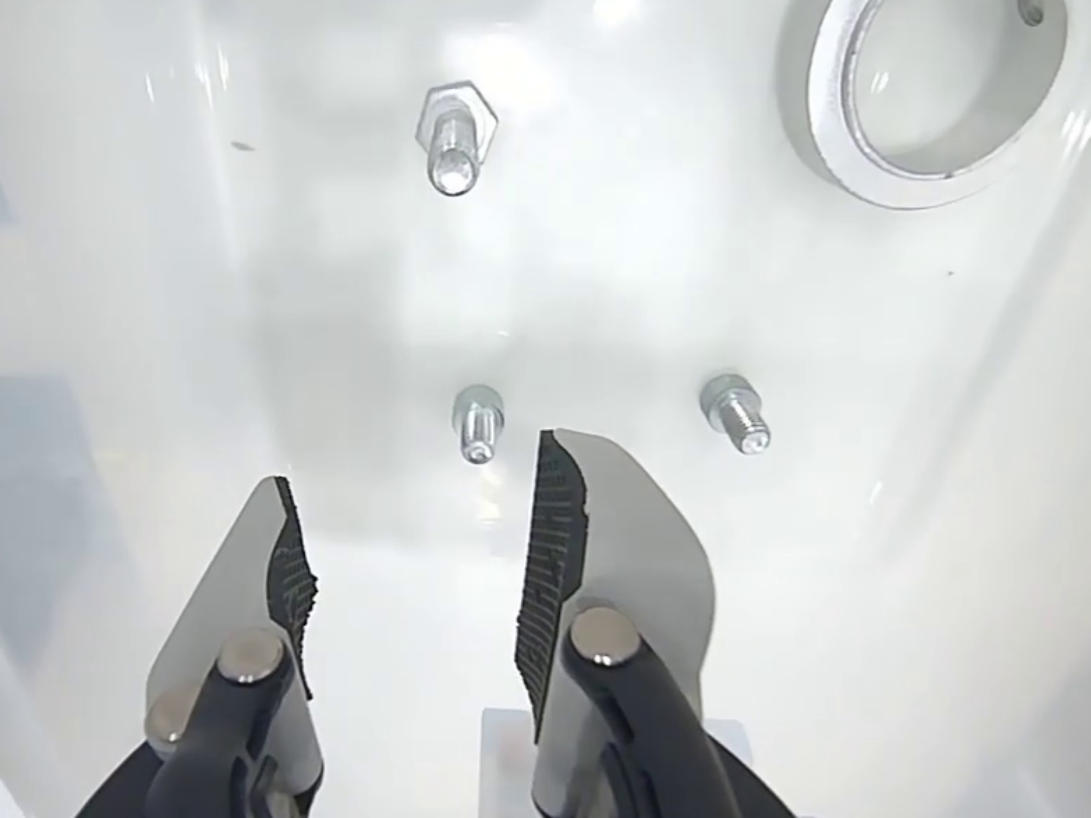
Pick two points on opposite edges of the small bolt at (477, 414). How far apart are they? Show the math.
Real size ≈ 1.9 cm
Opposite edges: (472, 386), (486, 463)
Apparent size = √((486 - 472)² + (463 - 386)²) = 78 px
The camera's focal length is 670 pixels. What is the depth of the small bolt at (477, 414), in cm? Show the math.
Distance = focal length × real size / apparent size = 670 × 1.9 / 78 = 16.3 cm
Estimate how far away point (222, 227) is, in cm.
14.0
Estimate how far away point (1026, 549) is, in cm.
18.7
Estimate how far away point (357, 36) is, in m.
0.118
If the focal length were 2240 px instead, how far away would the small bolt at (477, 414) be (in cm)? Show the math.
Distance = focal length × real size / apparent size = 2240 × 1.9 / 78 = 54.6 cm
